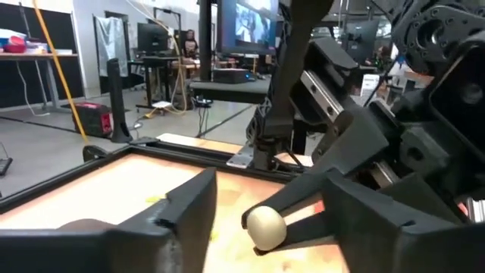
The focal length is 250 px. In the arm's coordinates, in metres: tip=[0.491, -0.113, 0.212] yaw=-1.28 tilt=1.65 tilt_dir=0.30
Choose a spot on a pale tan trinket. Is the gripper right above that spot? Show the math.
Pale tan trinket: pixel (264, 226)
Going straight down, the gripper lands at: (264, 206)
Offset right in the image ≈ 0.000 m
Offset up in the image ≈ -0.009 m
Image right, in the arm's axes = (cos(yaw), sin(yaw)) = (cos(-1.28), sin(-1.28)) = (0.287, -0.958)
Image up, in the arm's axes = (-sin(yaw), cos(yaw)) = (0.958, 0.287)
Move = offset right * image right + offset up * image up = 0.000 * (0.287, -0.958) + (-0.009) * (0.958, 0.287) = (-0.009, -0.003) m
Goal = tip + move = (0.491, -0.113) + (-0.009, -0.003) = (0.482, -0.116) m
Length of the move = sqrt((-0.009)^2 + (-0.003)^2) = 0.009 m
Lined up (within 0.02 m)? 0.009 < 0.02, so yes
